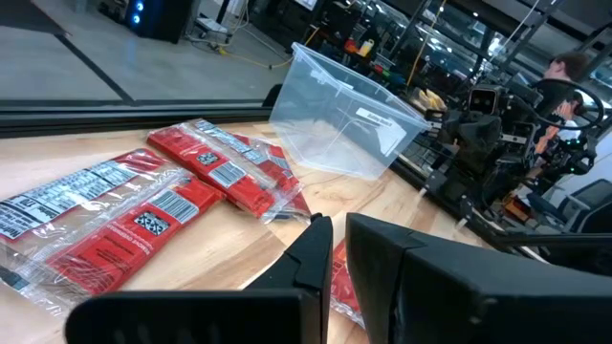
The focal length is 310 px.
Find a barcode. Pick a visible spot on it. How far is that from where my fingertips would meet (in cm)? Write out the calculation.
Where the fingertips would meet: pixel (337, 228), depth ≈ 11.0 cm
Barcode: pixel (177, 206), depth ≈ 28.6 cm
Forward = object depth - fingertip depth = 28.6 - 11.0 = 17.6 cm
Right of the fingertips ≈ -13.2 cm
Down from the fingertips ≈ 1.1 cm
Distance = sqrt(forward^2 + right^2 + down^2) = sqrt(17.6^2 + (-13.2)^2 + 1.1^2) = 22.0 cm
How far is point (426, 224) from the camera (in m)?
0.59
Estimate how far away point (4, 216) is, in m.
0.21
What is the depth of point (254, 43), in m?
4.09
